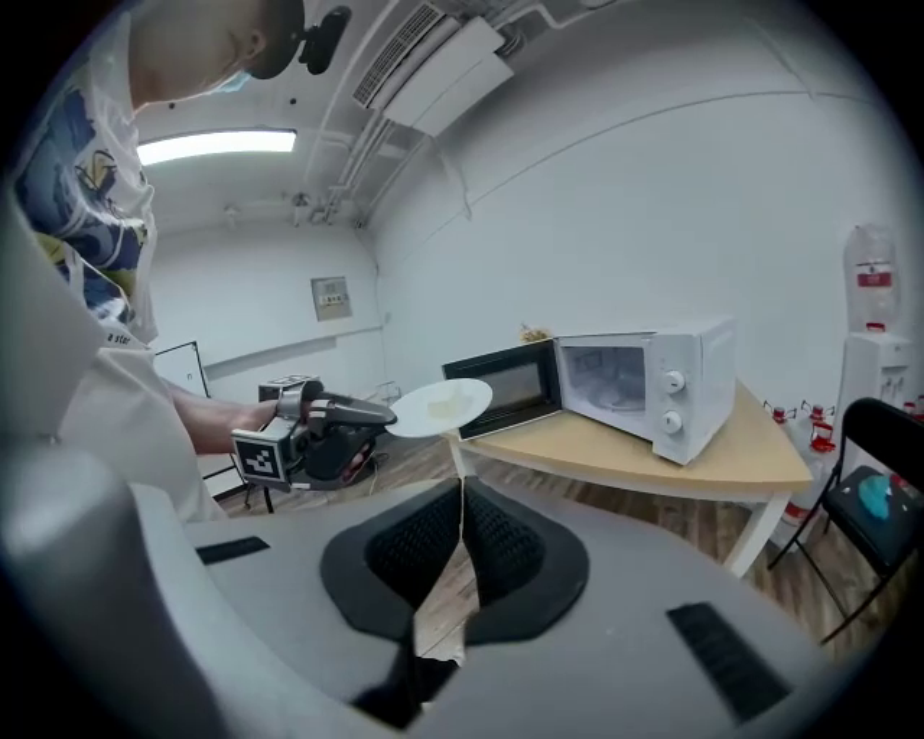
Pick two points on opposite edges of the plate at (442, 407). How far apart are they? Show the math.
Actual span ≈ 13.1 cm
Opposite edges: (394, 423), (491, 390)
Span in pixels = √((491 - 394)² + (423 - 390)²) = 102 px
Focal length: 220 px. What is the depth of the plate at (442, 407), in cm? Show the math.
Distance = focal length · actual span / span in pixels = 220 · 13.1 / 102 = 28.3 cm
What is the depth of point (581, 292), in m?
1.118
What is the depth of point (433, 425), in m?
0.248
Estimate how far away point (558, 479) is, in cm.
130.6
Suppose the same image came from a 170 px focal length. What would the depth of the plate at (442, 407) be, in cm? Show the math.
Distance = focal length · actual span / span in pixels = 170 · 13.1 / 102 = 21.8 cm
